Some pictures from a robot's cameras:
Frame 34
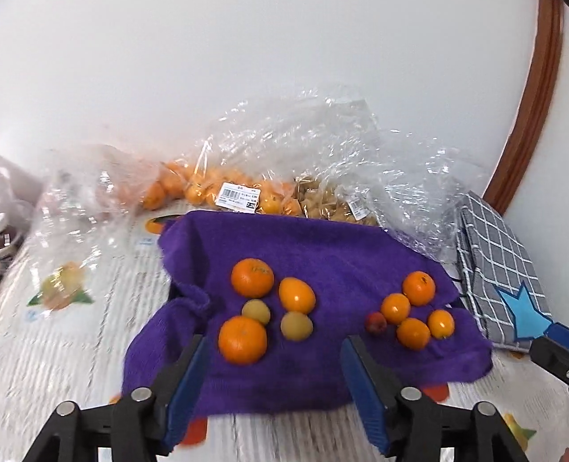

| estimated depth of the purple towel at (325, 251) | 351 millimeters |
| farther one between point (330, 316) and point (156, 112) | point (156, 112) |
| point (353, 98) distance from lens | 433 millimeters |
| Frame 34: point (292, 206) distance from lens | 391 millimeters |
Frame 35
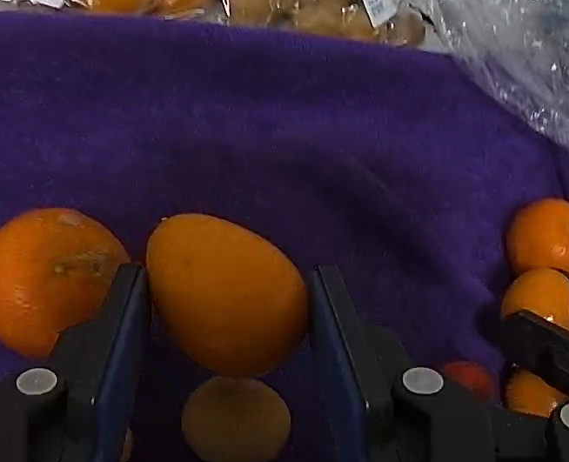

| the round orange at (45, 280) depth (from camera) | 118 millimeters |
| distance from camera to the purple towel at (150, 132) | 186 millimeters |
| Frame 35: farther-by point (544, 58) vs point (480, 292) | 52 millimeters |
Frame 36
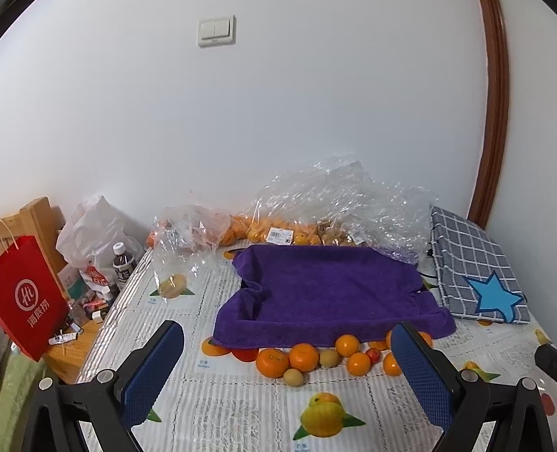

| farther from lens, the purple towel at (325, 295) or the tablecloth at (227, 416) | the purple towel |
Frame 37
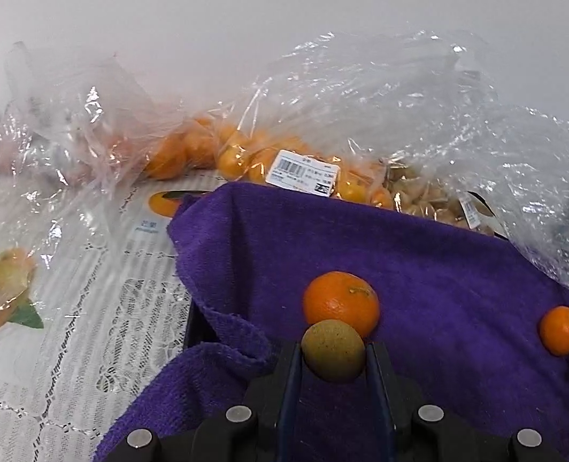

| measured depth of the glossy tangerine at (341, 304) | 159 millimeters |
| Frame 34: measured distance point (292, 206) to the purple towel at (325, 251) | 84 millimeters |
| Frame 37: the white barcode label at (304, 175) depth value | 289 millimeters |
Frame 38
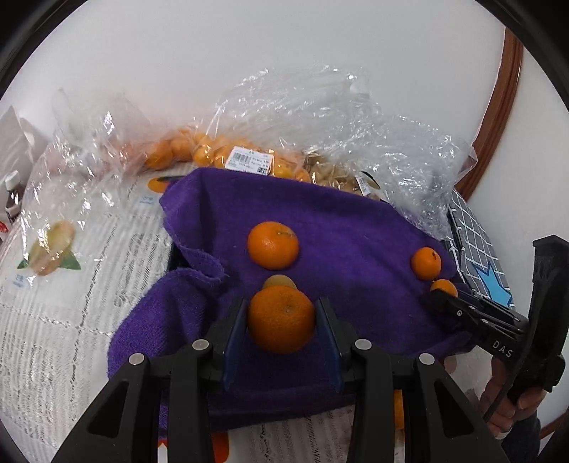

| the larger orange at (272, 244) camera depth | 165 millimeters |
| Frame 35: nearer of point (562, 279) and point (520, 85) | point (562, 279) |
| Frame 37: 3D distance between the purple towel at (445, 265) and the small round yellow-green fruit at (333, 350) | 184 millimeters |
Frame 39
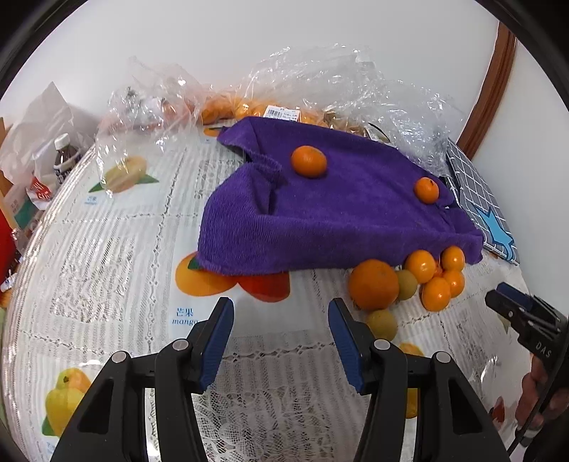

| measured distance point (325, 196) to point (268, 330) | 156 millimeters |
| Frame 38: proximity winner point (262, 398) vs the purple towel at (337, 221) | point (262, 398) |
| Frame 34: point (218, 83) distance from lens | 384 millimeters |
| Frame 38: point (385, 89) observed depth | 317 millimeters |
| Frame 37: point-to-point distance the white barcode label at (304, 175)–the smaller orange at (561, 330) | 258 millimeters |
